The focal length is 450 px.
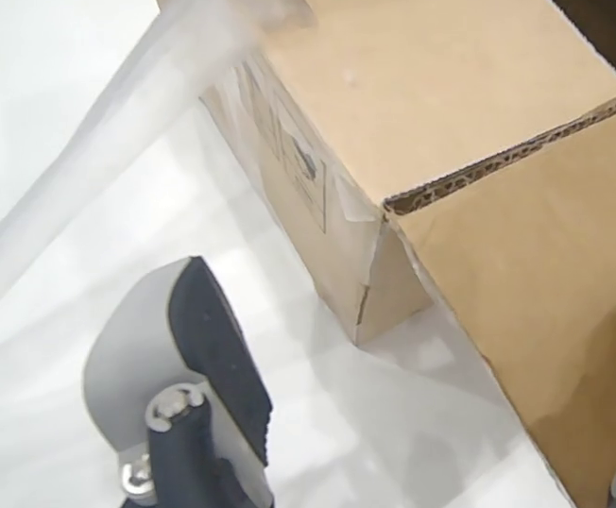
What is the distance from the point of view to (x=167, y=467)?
7.8 cm

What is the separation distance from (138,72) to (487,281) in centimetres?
13.3

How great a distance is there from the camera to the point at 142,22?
372mm

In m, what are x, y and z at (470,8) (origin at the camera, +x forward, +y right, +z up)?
(0.150, 0.054, 0.086)

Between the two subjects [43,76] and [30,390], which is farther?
[43,76]

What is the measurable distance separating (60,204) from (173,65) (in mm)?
63

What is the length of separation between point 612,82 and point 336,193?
10.3 cm

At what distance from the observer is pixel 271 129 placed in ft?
0.603

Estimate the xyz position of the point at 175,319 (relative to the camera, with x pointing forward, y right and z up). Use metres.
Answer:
(0.100, -0.026, -0.013)

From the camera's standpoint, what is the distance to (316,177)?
0.159 meters

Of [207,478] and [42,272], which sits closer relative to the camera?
[207,478]

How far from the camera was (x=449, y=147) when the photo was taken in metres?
0.129

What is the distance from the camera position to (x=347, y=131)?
0.133m

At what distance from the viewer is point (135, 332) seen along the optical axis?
9.7 cm

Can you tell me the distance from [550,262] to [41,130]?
0.329m

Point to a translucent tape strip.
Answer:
(128, 86)

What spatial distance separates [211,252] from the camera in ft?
0.977

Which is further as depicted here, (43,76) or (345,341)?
(43,76)
